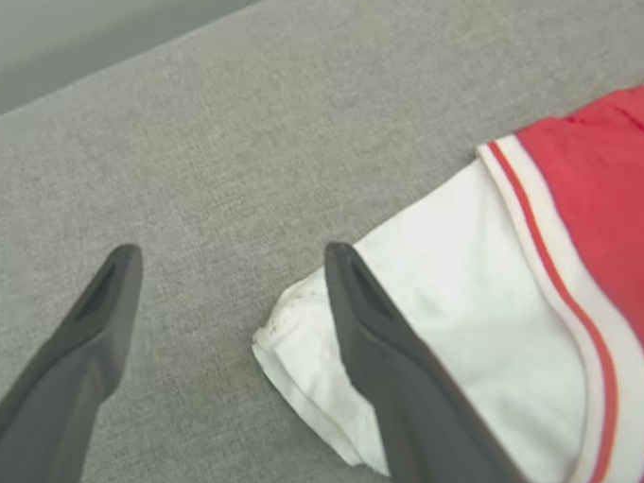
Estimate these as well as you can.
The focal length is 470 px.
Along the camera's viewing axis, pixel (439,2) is 0.246 m out.
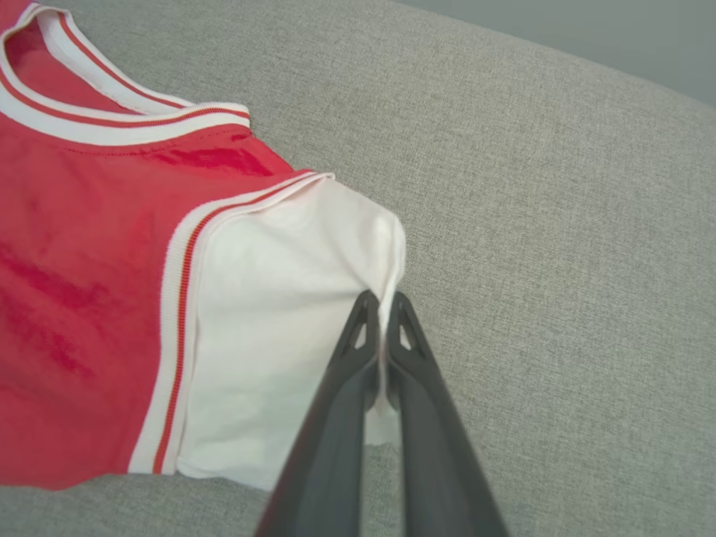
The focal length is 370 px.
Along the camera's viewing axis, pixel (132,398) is 0.149 m out.
